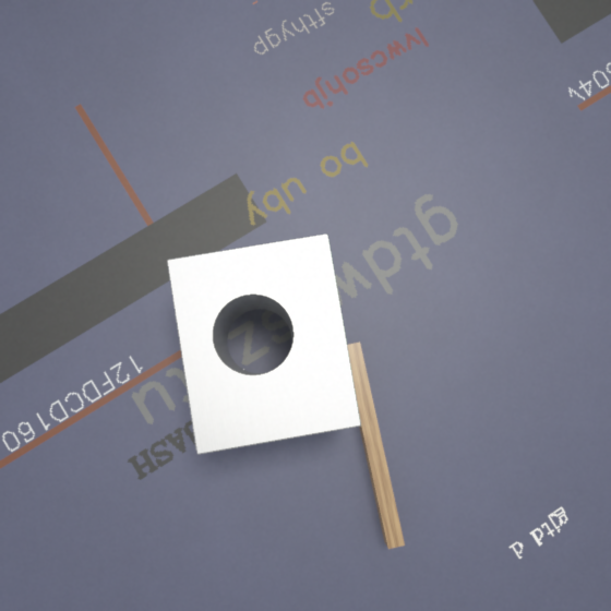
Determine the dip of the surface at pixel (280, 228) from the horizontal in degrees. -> 0 degrees
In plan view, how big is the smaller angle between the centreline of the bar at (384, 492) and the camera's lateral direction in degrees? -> 78 degrees
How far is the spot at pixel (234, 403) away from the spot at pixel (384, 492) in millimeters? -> 105 mm
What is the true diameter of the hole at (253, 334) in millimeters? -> 34 mm
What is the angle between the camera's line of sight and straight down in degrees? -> 5 degrees
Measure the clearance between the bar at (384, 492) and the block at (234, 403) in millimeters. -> 4 mm
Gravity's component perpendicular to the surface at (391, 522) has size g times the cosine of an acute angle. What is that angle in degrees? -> 0 degrees
